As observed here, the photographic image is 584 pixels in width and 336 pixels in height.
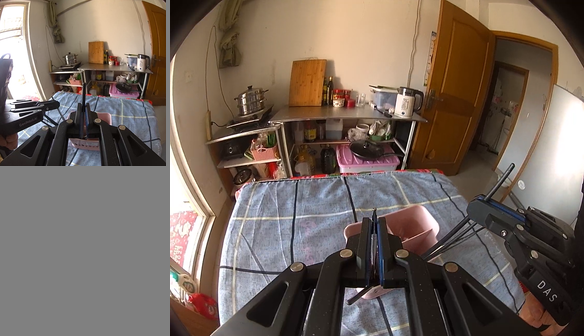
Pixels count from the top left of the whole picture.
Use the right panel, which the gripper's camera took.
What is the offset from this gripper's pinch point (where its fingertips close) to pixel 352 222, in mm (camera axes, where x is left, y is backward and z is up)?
(57, -265, -70)

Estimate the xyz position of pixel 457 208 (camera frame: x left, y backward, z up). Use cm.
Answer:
(-27.3, -47.7, -9.3)

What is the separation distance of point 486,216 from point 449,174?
1.999 metres

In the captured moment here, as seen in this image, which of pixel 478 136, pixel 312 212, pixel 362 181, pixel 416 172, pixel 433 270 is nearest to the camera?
pixel 433 270

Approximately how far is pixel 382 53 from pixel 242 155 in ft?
5.062

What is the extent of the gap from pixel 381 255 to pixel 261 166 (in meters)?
1.598

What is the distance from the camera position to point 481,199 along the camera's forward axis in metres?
0.111

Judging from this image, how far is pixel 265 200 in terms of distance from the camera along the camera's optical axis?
0.397 m

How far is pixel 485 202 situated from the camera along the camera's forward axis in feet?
0.351

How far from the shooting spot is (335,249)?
327mm

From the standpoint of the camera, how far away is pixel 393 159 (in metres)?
1.415

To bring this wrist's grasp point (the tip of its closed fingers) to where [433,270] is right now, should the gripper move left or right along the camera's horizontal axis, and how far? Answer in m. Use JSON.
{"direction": "right", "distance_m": 0.031}

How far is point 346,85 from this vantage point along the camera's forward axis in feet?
4.166

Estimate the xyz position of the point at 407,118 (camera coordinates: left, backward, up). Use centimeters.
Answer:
(-25.2, -114.4, 48.5)

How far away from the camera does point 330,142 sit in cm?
143.3

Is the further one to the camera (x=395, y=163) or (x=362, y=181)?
(x=395, y=163)

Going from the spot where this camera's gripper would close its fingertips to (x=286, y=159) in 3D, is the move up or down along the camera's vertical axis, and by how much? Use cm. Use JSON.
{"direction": "up", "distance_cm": 20.1}

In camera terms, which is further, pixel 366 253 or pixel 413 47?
pixel 413 47

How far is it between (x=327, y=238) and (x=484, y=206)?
1.097 feet

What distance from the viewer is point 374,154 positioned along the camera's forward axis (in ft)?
4.382

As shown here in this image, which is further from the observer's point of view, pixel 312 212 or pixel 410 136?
pixel 410 136

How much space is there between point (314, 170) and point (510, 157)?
9.810ft

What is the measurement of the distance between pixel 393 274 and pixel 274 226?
393mm

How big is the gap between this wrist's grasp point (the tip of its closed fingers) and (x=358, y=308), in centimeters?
23.2

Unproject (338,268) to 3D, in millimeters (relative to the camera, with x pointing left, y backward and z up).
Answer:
(18, -69, -43)

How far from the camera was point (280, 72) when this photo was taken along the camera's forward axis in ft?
3.243

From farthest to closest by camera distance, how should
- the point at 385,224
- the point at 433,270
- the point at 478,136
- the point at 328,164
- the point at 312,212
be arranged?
the point at 478,136 → the point at 328,164 → the point at 312,212 → the point at 385,224 → the point at 433,270
